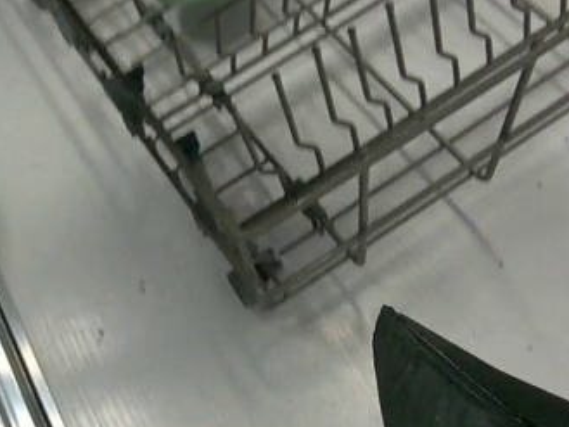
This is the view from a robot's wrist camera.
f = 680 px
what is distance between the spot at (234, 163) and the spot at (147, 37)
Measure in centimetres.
About 13.0 cm.
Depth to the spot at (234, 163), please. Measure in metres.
About 0.466 m.
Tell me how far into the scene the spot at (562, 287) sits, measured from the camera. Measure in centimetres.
About 41.9 cm.
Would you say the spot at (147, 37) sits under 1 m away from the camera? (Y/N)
Y.
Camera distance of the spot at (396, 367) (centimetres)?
About 13.3 cm.
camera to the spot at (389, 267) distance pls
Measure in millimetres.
About 432 mm.
